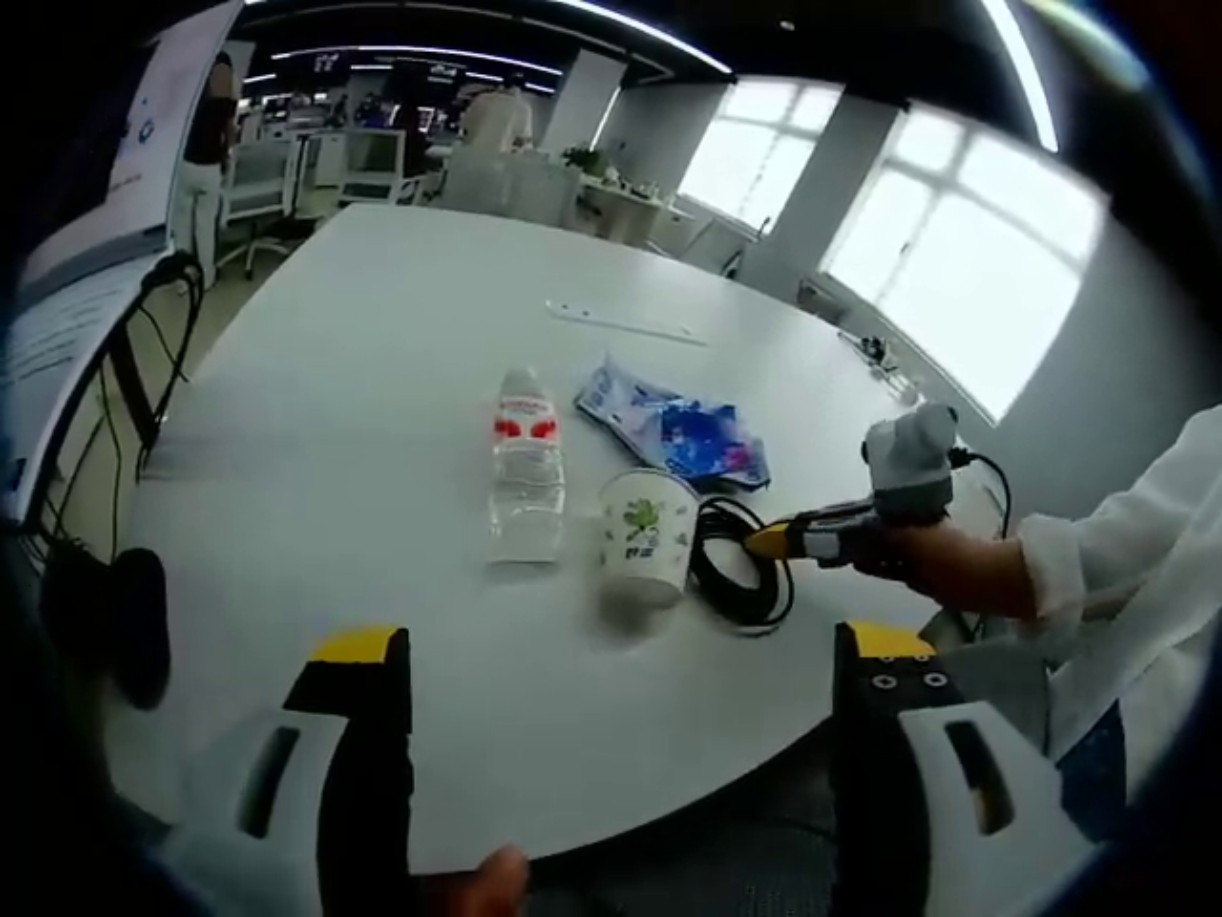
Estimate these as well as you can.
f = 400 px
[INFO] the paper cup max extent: 9.1 cm
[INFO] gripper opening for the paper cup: 5.6 cm
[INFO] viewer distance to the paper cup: 26.0 cm
